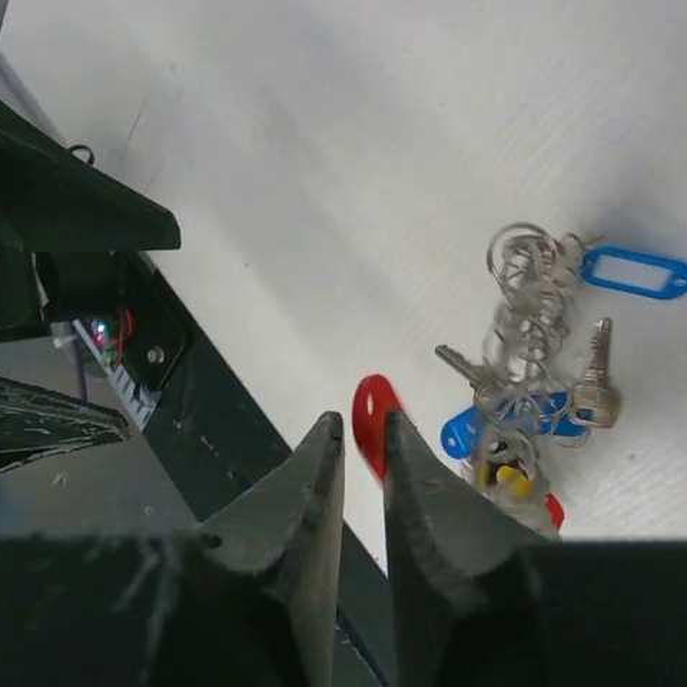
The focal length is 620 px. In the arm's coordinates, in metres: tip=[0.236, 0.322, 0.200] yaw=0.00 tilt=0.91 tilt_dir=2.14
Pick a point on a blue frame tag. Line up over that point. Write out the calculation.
Blue frame tag: pixel (639, 274)
Spot straight below the gripper: (581, 338)
Error right in the picture ≈ 0.025 m
Error up in the picture ≈ 0.031 m
Picture right, in the arm's axes = (cos(yaw), sin(yaw)) = (cos(0.00), sin(0.00)) = (1.000, 0.000)
Picture up, in the arm's axes = (-sin(yaw), cos(yaw)) = (0.000, 1.000)
Move = error right * picture right + error up * picture up = 0.025 * (1.000, 0.000) + 0.031 * (0.000, 1.000) = (0.025, 0.031) m
Goal = tip + move = (0.236, 0.322) + (0.025, 0.031) = (0.261, 0.353) m
Distance to move = sqrt(0.025^2 + 0.031^2) = 0.040 m
Lined up before the move (within 0.02 m)? 0.040 >= 0.02, so no
